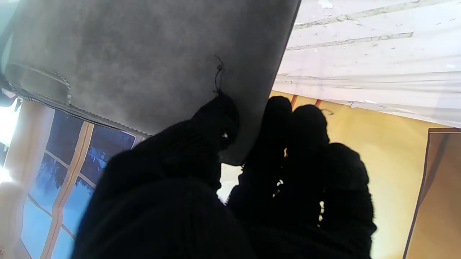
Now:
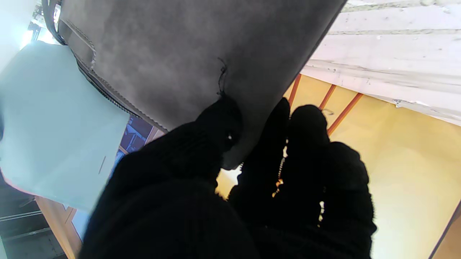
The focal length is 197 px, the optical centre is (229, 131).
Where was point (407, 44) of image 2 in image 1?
[340, 53]
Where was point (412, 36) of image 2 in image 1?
[341, 46]
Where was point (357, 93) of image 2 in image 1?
[316, 100]
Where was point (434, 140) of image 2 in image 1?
[389, 133]
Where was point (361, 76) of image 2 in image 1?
[314, 84]
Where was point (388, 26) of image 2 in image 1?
[319, 40]
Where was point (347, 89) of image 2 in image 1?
[307, 98]
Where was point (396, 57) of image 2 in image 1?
[336, 65]
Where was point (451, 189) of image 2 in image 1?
[411, 175]
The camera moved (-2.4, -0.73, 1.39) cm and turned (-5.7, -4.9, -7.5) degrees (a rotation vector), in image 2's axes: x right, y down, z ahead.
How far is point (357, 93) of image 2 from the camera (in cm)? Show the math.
Same point in image 1: (316, 100)
Lens distortion: small
Without the rotation = (316, 100) rotated by (5.7, 4.9, 7.5) degrees = (344, 91)
Parallax in x = 344 - 357 = -13 px
Pixels from centre = 344 - 229 = 115 px
Depth = (focal length * move right - pixels from centre * move ahead) / parallax = (197 * (-2.4) - 115 * 1.39) / (-13) = (-472.8 - 159.85) / (-13) = -632.65 / (-13) = 48.7 cm
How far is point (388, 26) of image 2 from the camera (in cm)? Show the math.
Same point in image 1: (319, 40)
Lens distortion: small
Without the rotation = (319, 40) rotated by (5.7, 4.9, 7.5) degrees = (359, 25)
Parallax in x = 359 - 388 = -29 px
Pixels from centre = 359 - 229 = 130 px
Depth = (focal length * move right - pixels from centre * move ahead) / parallax = (197 * (-2.4) - 130 * 1.39) / (-29) = (-472.8 - 180.7) / (-29) = -653.5 / (-29) = 22.5 cm
